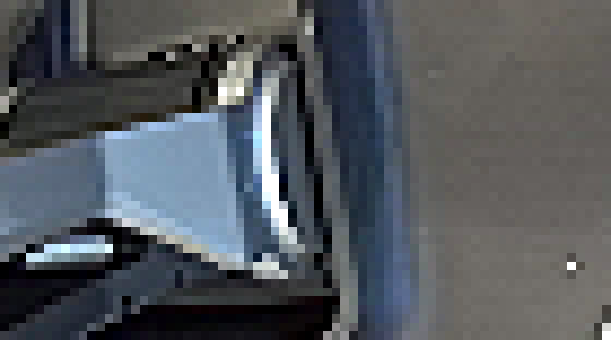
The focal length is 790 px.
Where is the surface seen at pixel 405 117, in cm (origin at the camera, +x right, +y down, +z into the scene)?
(5.2, -2.8, 40.7)

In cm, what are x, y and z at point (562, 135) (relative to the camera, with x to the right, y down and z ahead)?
(12.4, -1.7, 38.4)

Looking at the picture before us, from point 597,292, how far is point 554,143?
7.2 cm

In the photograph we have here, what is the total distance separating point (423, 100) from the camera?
404 mm

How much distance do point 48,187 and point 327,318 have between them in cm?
20.3

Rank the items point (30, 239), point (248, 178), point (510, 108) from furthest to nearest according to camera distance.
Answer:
1. point (510, 108)
2. point (248, 178)
3. point (30, 239)

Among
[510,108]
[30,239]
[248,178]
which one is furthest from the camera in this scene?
[510,108]

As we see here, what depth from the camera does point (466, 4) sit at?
396 mm

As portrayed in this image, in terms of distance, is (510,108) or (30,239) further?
(510,108)

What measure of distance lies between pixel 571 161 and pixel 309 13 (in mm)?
146

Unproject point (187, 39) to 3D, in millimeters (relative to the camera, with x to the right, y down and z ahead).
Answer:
(-75, -84, 495)

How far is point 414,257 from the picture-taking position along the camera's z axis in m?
0.408

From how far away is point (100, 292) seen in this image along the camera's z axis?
30.2 cm

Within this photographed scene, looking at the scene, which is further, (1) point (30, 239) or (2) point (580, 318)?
(2) point (580, 318)

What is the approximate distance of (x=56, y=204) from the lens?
0.856 ft

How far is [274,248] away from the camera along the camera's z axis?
1.215 feet

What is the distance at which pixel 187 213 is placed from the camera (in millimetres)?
327

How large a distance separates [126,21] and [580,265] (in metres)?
0.318

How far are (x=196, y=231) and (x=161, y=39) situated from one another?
212mm

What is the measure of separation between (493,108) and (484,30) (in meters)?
0.040

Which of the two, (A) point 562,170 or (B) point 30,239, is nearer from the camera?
(B) point 30,239

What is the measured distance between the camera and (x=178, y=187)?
0.323 meters

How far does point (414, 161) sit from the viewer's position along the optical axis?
1.333 ft
